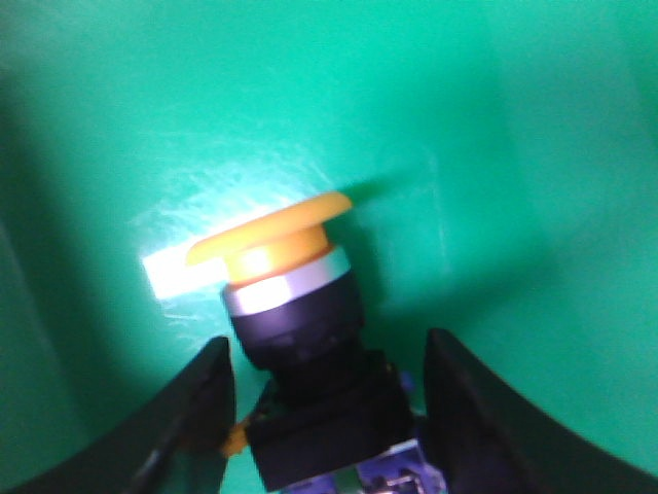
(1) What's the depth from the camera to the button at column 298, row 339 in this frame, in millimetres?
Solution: 103 mm
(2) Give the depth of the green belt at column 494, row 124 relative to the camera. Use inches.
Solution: 5.1 in
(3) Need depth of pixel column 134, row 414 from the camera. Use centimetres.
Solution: 8.2 cm
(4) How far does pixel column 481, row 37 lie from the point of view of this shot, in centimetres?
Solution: 12.8 cm
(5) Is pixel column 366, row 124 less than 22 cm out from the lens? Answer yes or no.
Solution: Yes
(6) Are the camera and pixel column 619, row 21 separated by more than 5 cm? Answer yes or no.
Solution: Yes
